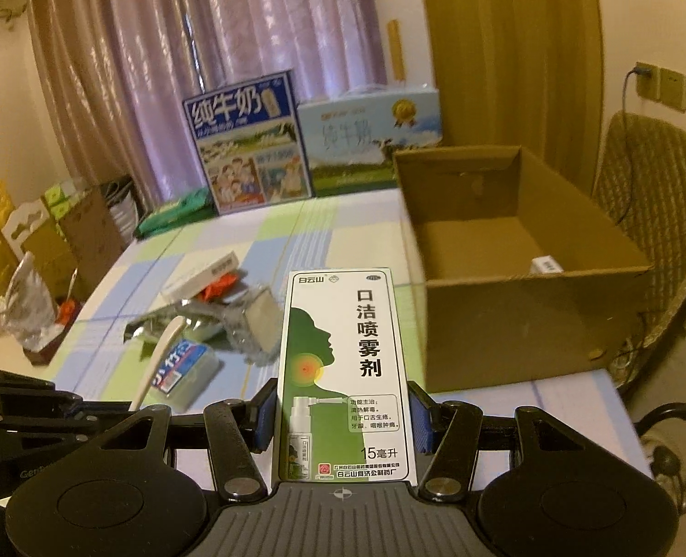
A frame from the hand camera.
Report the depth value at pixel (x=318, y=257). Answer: 531 mm
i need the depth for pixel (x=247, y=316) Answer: 355 mm
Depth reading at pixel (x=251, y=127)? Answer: 619 mm
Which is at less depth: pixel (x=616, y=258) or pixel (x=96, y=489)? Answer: Pixel (x=96, y=489)
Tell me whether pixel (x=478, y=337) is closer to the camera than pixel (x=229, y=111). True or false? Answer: True
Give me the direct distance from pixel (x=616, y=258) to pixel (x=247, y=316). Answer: 391 mm
